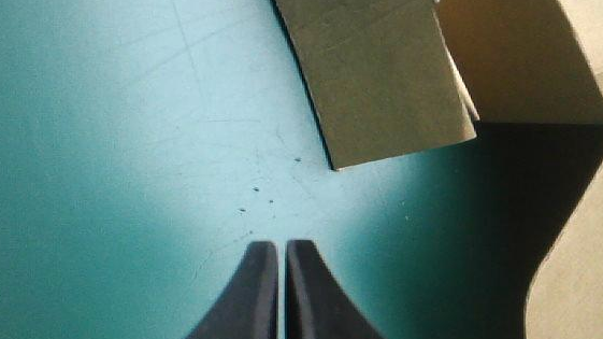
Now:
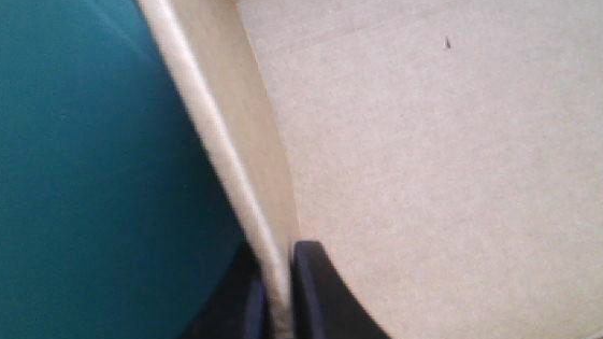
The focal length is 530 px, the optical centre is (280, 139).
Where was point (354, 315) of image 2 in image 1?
on the gripper
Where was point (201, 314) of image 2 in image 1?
on the gripper
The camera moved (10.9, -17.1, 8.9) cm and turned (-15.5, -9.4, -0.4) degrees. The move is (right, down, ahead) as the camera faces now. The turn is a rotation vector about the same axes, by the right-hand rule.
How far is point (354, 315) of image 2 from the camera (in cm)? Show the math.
In image 1: it moves with the camera, so can't triangulate
Depth by eye ≈ 8.5 cm
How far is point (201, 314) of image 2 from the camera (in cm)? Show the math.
In image 1: it moves with the camera, so can't triangulate
Depth by eye ≈ 8.5 cm
